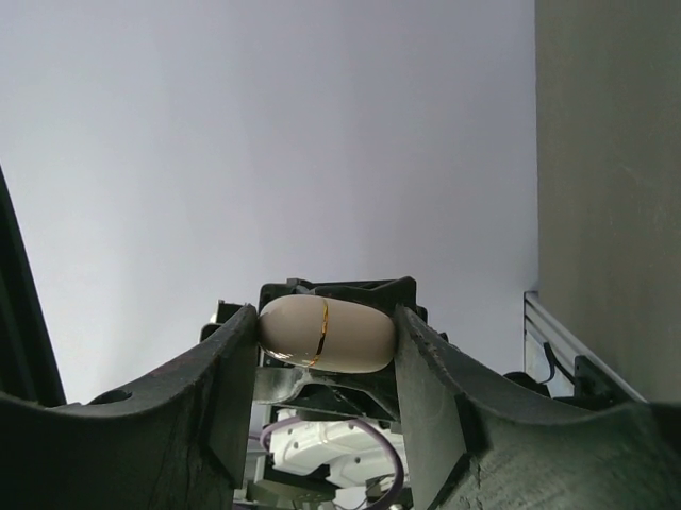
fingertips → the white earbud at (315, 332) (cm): 2.1
